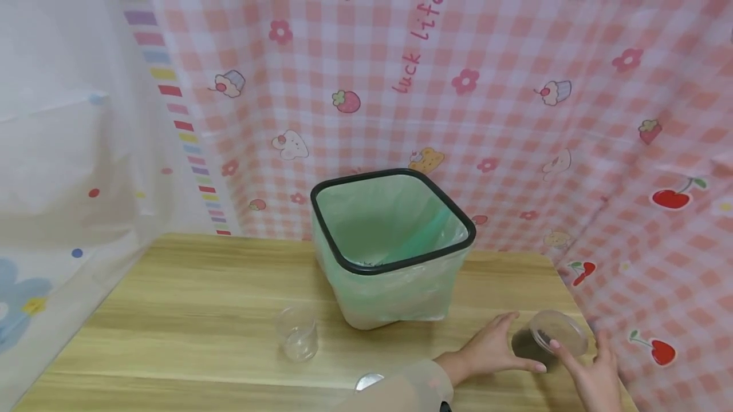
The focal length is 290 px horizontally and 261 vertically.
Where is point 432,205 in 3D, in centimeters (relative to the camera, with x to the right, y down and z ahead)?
(11.6, 0.0, 52.8)

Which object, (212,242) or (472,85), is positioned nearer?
(472,85)

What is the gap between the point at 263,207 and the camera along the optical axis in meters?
0.66

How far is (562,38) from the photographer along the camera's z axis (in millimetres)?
377

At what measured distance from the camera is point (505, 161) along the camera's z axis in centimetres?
53.8

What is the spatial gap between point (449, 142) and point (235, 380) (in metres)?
0.58

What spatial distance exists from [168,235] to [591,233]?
3.190 feet

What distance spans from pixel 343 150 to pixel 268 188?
0.20m

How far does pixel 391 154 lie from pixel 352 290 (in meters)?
0.28

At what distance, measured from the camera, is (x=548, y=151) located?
0.51 meters

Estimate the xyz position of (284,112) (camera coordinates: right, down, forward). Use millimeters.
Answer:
(-148, -182, 497)

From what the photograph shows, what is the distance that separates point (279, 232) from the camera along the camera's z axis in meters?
0.73

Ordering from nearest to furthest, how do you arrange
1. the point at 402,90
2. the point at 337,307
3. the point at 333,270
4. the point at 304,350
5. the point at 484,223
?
the point at 333,270, the point at 402,90, the point at 304,350, the point at 337,307, the point at 484,223

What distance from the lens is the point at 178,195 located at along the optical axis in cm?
63.9

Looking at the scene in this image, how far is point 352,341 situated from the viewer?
558mm

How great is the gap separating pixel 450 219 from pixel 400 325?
285mm

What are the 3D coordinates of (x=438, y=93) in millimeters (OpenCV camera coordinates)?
(108, -196, 450)

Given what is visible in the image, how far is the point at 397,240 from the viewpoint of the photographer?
57.1 centimetres

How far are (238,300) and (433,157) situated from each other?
20.14 inches

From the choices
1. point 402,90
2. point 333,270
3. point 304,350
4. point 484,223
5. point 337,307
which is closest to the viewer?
point 333,270

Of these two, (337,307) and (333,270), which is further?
(337,307)

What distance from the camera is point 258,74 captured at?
0.43 m

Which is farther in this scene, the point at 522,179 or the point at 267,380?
the point at 522,179
